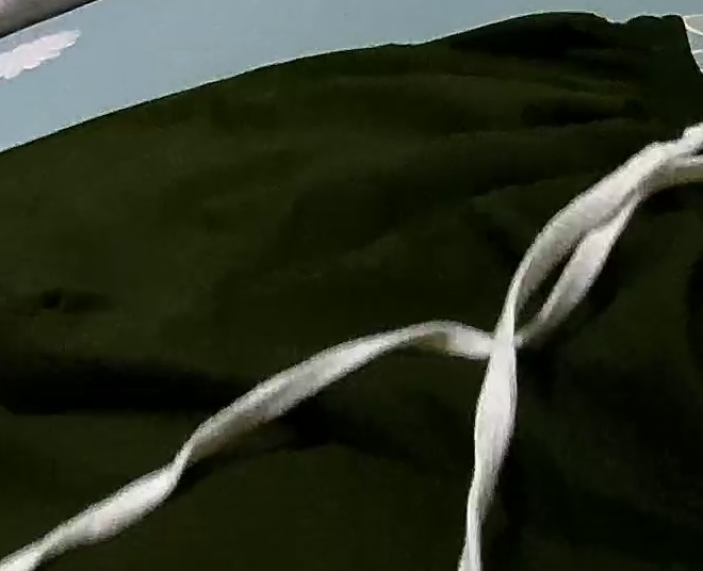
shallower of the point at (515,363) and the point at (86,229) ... the point at (515,363)
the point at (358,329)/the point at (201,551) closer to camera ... the point at (201,551)
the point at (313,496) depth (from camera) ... 0.20m
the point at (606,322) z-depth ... 0.21m
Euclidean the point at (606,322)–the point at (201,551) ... 0.13m
